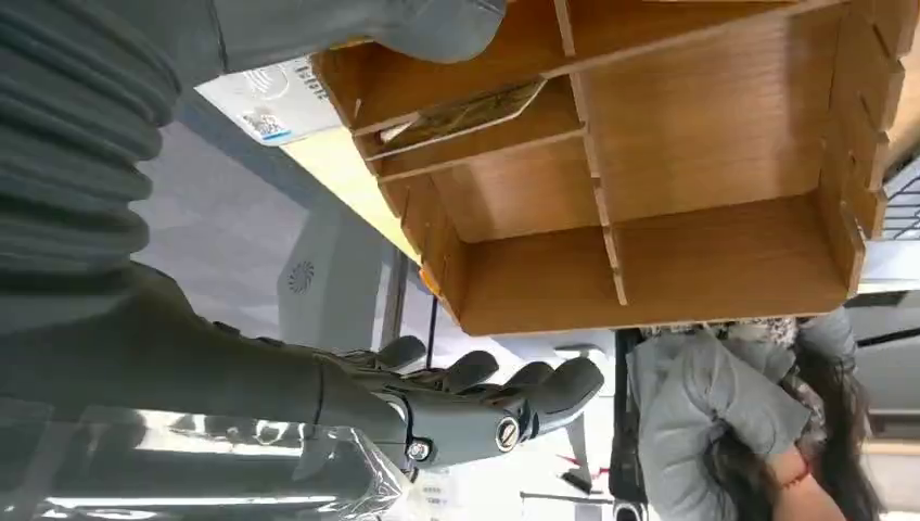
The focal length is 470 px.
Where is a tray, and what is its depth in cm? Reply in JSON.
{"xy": [673, 186], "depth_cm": 24.3}
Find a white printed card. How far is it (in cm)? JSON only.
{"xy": [266, 102], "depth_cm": 26.6}
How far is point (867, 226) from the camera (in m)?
0.187
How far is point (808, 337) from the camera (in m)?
0.798
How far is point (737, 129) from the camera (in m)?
0.216
